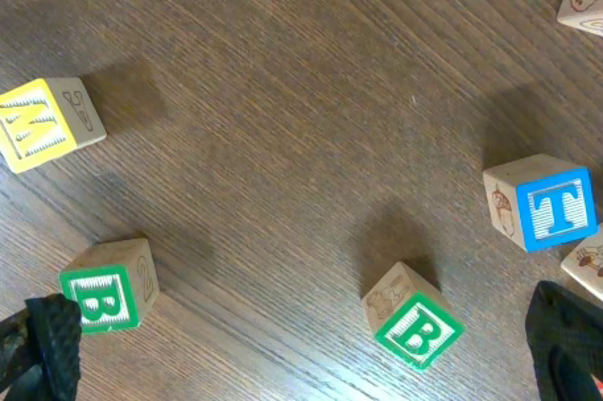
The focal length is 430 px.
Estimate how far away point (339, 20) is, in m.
0.190
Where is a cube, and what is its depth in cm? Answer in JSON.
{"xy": [42, 119], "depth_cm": 16.8}
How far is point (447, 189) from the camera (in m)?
0.205
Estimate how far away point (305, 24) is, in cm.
19.0
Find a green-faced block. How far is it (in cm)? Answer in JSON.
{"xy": [414, 327], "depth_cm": 18.6}
